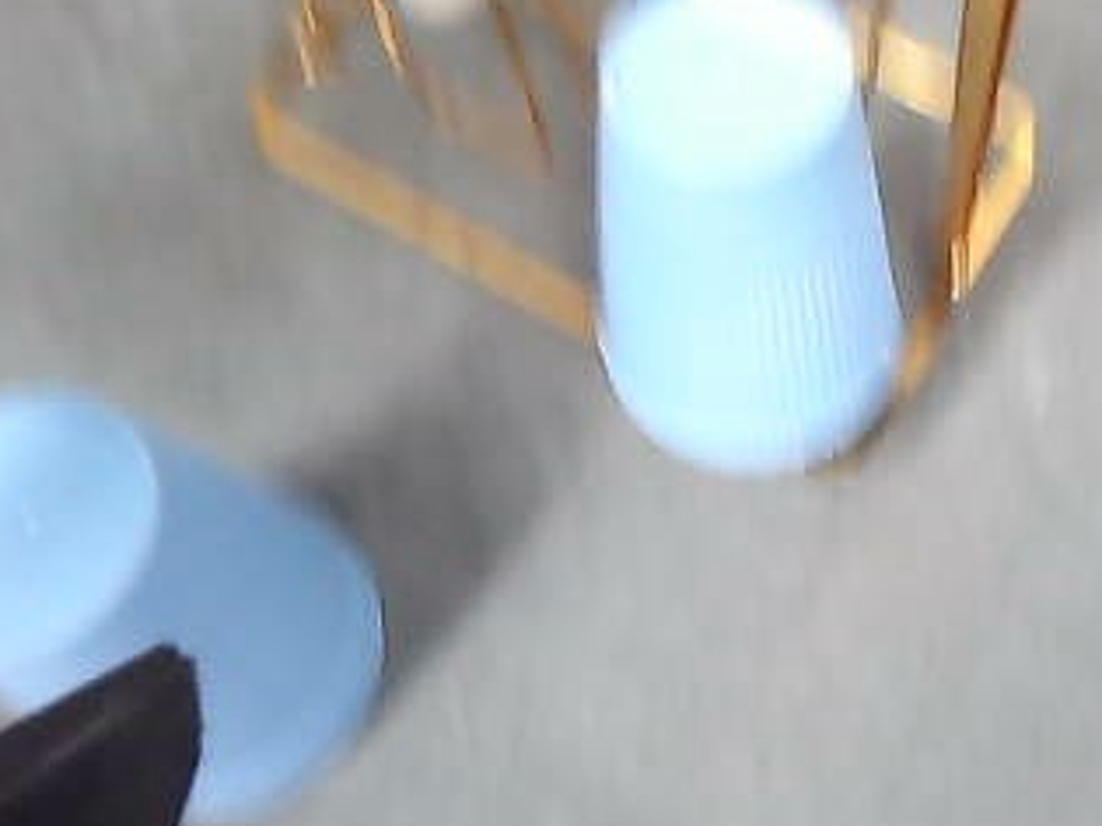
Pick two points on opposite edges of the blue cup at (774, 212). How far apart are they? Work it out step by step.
True span ≈ 6.6 cm
Opposite edges: (600, 216), (880, 210)
Span in the image = √((880 − 600)² + (216 − 210)²) = 280 px
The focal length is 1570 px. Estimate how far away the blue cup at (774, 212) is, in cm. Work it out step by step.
Distance from the camera = focal length × true span / span in the image = 1570 × 6.6 / 280 = 37.0 cm
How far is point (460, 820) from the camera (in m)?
0.425
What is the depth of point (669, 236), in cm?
35.6
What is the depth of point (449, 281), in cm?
48.9
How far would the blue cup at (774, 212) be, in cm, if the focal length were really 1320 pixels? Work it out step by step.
Distance from the camera = focal length × true span / span in the image = 1320 × 6.6 / 280 = 31.1 cm
